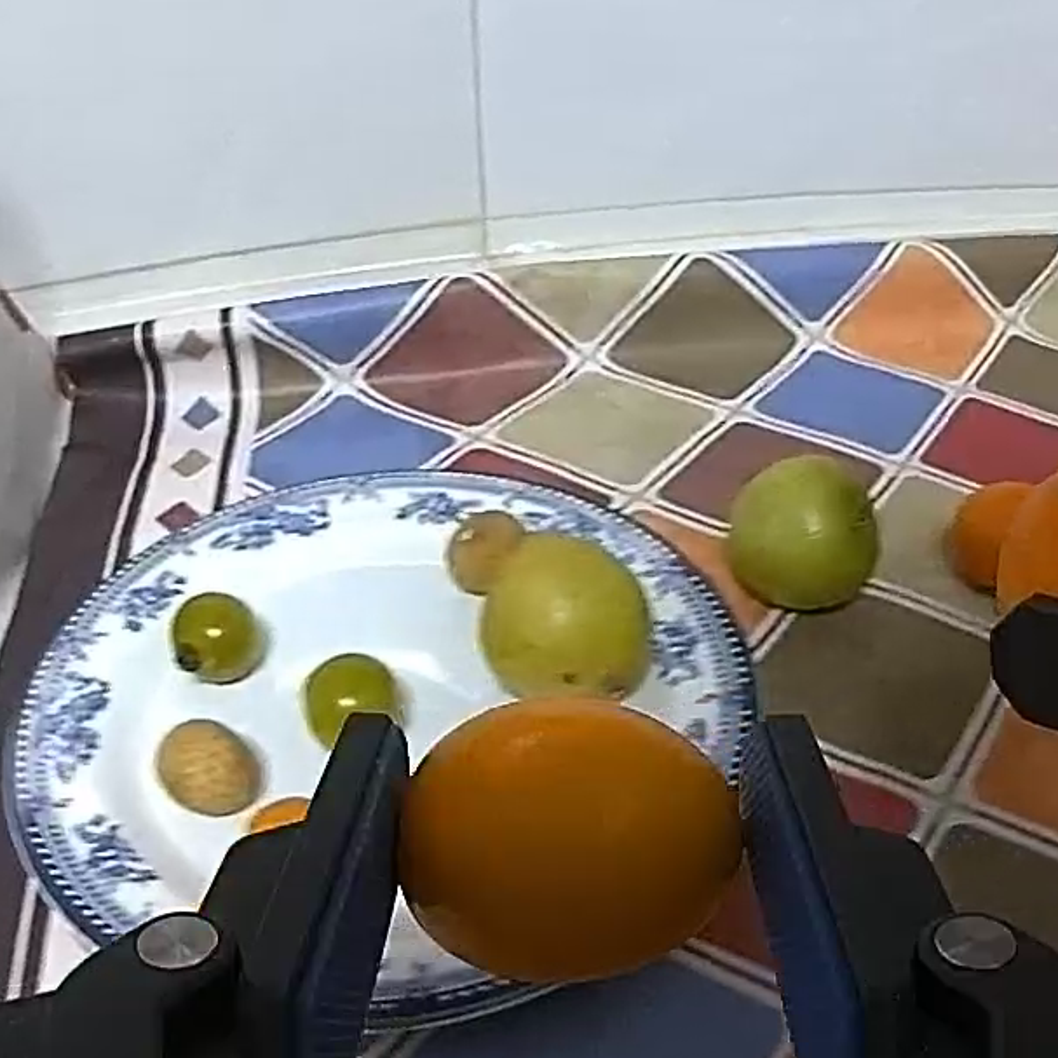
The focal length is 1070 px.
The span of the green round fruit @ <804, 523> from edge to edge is 1.9 in.
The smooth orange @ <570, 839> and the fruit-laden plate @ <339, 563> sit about 10.7 in from each other.
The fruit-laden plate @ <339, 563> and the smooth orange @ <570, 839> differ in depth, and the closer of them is the smooth orange.
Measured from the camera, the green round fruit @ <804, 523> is 12.8 in away.
